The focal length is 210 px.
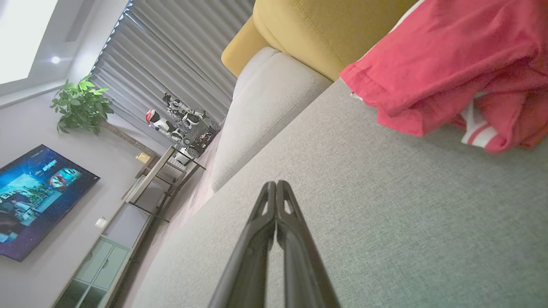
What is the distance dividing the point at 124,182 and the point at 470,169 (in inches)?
139.41

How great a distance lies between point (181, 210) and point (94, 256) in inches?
33.94

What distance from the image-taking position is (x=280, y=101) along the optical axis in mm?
683

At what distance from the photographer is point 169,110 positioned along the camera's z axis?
11.269ft

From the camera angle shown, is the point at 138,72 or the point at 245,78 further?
the point at 138,72

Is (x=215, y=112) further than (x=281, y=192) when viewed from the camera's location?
Yes

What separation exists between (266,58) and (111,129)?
297.7 cm

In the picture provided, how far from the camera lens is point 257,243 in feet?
0.231

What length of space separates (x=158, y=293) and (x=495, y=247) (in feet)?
1.724

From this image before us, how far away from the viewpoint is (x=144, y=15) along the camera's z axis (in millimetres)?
3058

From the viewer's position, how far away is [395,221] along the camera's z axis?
0.170 meters

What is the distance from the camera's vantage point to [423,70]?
0.499ft

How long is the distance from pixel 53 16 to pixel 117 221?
267.2 centimetres

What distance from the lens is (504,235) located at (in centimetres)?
12.1

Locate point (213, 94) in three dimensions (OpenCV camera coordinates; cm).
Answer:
(-107.5, -135.6, 371.6)

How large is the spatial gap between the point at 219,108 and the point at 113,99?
71.82 inches

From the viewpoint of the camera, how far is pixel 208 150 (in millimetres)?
3199

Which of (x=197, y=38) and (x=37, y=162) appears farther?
(x=197, y=38)

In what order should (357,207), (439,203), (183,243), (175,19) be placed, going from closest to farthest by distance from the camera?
(439,203) → (357,207) → (183,243) → (175,19)

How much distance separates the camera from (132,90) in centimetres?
355.5

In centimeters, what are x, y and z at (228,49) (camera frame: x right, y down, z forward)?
(-59.1, -156.1, 269.5)

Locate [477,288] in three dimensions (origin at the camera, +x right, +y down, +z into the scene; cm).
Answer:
(12.1, 7.0, 11.9)

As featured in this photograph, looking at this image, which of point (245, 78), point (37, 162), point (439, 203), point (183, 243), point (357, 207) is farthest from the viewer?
point (37, 162)
